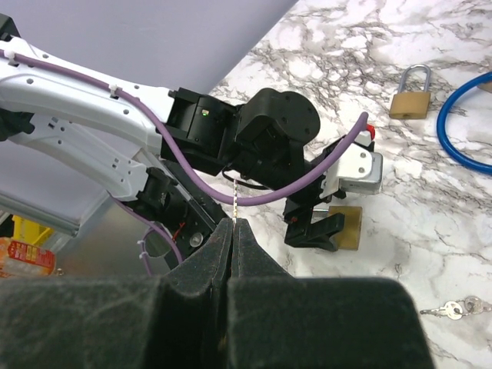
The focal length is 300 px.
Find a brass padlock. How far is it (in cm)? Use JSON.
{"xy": [410, 104], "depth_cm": 49.9}
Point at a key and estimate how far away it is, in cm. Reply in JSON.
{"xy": [451, 309], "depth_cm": 36.2}
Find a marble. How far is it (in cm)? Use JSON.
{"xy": [342, 53], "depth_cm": 64.9}
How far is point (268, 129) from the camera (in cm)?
29.6
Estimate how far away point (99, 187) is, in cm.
82.1
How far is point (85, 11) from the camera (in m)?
0.611
